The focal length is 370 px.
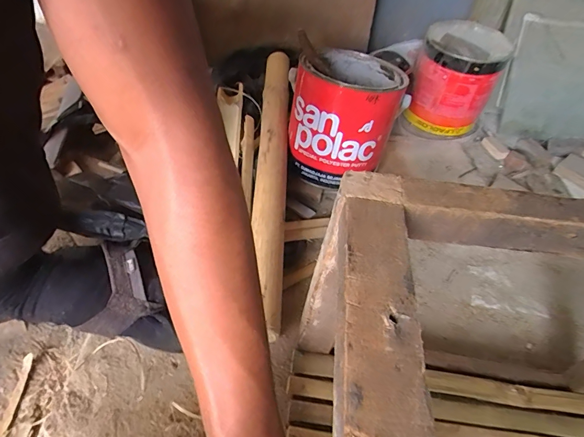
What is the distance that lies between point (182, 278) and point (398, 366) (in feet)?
0.469

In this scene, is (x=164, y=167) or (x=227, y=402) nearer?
(x=164, y=167)

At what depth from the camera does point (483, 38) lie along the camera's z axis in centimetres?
67.3

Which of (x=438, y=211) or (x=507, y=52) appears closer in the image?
(x=438, y=211)

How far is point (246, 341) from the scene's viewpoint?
25.3 centimetres

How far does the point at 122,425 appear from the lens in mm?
353

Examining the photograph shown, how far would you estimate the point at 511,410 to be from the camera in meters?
0.357

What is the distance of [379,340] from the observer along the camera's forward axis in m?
0.147

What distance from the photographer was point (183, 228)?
0.714ft

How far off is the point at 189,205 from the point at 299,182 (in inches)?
13.35

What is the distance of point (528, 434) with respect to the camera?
34.4cm

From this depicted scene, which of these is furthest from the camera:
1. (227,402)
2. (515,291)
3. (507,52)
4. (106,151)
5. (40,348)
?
(507,52)

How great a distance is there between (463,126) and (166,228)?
676 millimetres

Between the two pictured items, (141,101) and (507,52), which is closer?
(141,101)

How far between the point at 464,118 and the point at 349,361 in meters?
0.705

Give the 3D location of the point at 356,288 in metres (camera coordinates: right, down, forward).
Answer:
(0.028, 0.031, 0.161)

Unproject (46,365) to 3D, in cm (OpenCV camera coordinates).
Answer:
(-27.5, 16.5, 41.3)

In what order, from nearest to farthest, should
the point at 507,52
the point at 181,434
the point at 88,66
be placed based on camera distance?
the point at 88,66 → the point at 181,434 → the point at 507,52

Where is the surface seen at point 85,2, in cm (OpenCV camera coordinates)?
(-9.5, -9.9, 16.9)

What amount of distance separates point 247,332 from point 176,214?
3.80 inches

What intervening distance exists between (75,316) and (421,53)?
685 mm

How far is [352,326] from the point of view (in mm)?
149

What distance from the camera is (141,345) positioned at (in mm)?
399
